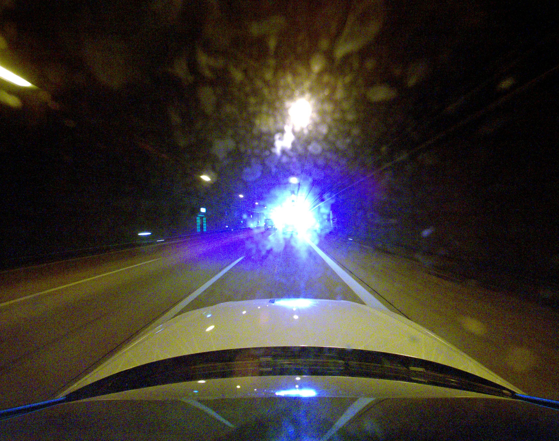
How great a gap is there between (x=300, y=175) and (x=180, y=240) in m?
11.5

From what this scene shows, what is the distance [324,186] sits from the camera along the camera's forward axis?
2294 cm

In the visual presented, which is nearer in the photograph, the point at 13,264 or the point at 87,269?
the point at 87,269

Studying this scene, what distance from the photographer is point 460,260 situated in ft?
21.3

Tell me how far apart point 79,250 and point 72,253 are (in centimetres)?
59

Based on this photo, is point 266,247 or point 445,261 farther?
point 266,247

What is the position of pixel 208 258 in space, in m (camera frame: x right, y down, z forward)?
(-3.18, 1.64, 8.93)

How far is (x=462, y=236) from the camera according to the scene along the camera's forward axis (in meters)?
6.37

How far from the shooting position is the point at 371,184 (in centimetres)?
1301

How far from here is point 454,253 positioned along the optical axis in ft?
22.0

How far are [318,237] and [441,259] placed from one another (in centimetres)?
1279

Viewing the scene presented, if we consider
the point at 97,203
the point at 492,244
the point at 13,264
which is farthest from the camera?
the point at 97,203

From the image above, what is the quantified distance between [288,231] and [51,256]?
1749 centimetres

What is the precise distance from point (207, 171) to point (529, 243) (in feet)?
48.3

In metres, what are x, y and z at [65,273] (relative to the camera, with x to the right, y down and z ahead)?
(-6.84, 1.67, 6.57)

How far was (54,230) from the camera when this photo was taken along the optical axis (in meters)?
9.69

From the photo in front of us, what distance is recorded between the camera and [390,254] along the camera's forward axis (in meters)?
8.86

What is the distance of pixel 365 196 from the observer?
46.3 ft

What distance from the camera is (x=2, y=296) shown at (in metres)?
4.45

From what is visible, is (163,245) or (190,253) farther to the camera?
(163,245)

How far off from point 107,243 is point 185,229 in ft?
30.6

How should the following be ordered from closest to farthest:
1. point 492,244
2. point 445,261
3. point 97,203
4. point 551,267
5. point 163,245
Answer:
1. point 551,267
2. point 492,244
3. point 445,261
4. point 97,203
5. point 163,245

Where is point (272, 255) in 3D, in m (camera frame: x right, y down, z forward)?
(-0.51, 1.62, 9.52)
